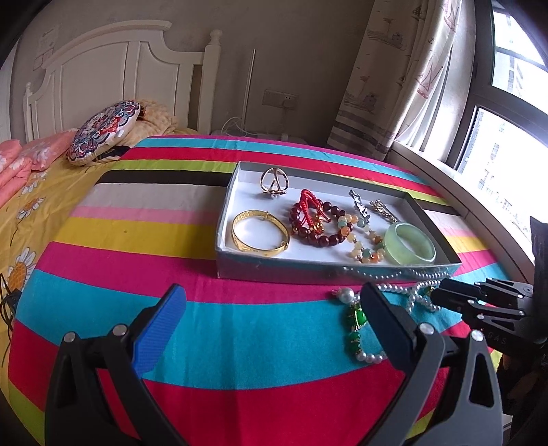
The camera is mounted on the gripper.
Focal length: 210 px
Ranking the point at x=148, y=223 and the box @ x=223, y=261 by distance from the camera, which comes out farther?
point at x=148, y=223

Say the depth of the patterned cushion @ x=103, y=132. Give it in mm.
521

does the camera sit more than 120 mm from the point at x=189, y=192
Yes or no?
yes

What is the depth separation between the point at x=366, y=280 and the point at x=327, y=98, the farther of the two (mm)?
823

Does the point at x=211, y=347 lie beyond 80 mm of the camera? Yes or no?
yes

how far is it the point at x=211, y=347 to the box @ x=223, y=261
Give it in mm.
64

